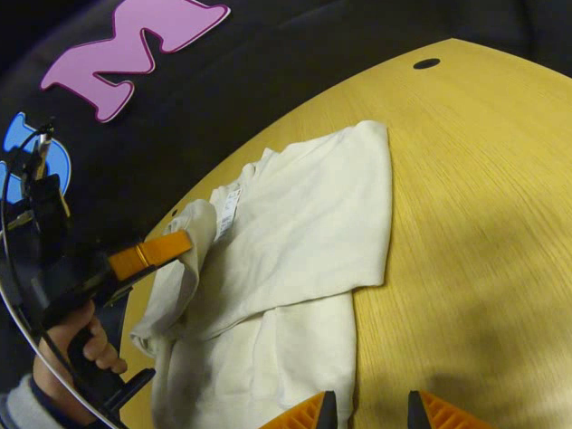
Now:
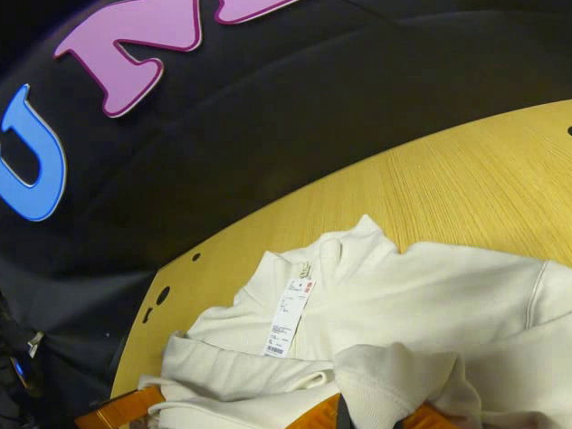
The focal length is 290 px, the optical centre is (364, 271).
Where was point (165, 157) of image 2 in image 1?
[144, 143]
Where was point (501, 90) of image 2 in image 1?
[355, 53]
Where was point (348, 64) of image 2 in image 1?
[246, 64]
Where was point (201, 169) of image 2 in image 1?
[169, 147]
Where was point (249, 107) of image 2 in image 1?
[193, 101]
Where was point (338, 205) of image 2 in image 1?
[257, 149]
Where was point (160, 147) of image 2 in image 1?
[140, 137]
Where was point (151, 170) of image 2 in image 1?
[136, 154]
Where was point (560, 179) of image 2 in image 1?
[381, 97]
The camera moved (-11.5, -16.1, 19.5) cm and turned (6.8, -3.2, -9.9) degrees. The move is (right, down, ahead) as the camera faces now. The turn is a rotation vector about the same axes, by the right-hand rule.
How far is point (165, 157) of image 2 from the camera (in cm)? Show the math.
Match in image 1: (144, 143)
Lens distortion: too large to triangulate
Depth: about 35.3 cm
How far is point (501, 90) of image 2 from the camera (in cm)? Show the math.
Match in image 1: (355, 53)
Lens distortion: too large to triangulate
Depth: about 32.8 cm
